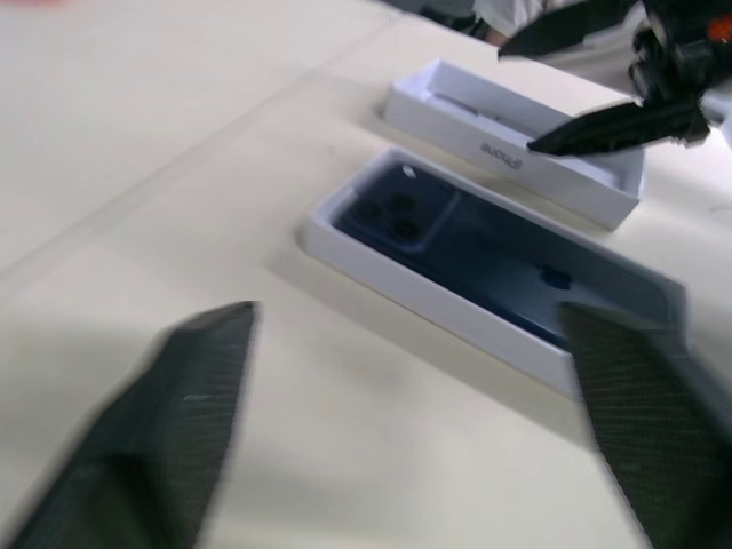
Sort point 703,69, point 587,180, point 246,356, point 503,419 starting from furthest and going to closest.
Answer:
point 587,180 → point 703,69 → point 503,419 → point 246,356

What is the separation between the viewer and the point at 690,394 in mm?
61

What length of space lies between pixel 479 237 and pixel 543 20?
0.154 m

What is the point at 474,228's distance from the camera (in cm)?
22.5

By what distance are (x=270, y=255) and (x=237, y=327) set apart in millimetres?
116

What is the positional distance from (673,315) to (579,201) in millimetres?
105

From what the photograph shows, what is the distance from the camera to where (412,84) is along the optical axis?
0.348 m

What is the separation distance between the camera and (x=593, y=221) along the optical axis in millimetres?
295

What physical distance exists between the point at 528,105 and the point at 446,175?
16.2 cm

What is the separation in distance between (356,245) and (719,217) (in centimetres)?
31.0

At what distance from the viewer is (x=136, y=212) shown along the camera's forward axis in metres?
0.203

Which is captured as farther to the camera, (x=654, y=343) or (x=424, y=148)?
(x=424, y=148)

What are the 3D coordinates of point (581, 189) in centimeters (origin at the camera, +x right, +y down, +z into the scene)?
(14.0, -5.8, 29.0)

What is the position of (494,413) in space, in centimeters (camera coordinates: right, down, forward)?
(4.9, 5.2, 17.0)

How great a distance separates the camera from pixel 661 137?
0.238 metres

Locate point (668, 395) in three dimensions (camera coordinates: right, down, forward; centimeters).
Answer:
(4.4, 1.7, 6.4)

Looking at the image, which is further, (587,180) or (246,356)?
(587,180)

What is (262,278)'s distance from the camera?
0.191 meters

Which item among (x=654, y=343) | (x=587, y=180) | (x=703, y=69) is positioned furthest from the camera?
(x=587, y=180)

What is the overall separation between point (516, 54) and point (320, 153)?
5.54 inches

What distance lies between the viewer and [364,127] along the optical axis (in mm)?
312

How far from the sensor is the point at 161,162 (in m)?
0.233

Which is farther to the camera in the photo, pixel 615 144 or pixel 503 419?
pixel 615 144
